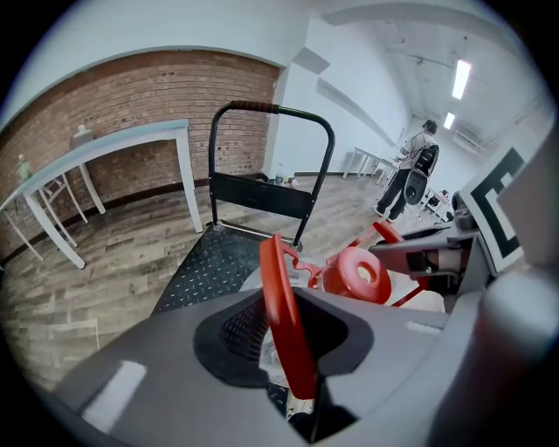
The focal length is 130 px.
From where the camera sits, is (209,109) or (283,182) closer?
(209,109)

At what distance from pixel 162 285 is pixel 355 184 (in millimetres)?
3328

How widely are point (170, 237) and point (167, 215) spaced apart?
29.1cm

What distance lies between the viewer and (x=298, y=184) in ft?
6.120

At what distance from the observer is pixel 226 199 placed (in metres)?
0.602

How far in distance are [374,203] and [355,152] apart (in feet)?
3.953

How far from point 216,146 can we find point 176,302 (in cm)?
141.9

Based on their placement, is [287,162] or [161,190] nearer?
[161,190]

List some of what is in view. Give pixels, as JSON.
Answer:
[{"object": "white table", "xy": [105, 148]}]

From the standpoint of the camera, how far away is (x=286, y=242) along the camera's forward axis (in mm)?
750

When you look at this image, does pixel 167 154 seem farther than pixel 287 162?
No

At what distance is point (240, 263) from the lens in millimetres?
624

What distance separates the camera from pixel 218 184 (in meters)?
0.564

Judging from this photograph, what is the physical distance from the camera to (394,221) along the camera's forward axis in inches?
67.35

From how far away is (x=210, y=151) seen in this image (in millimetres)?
479

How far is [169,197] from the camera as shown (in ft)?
3.713

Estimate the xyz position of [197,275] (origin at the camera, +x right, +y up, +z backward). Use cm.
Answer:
(-37.1, -23.7, -52.7)

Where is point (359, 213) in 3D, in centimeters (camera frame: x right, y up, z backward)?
(109.9, 14.3, -161.9)
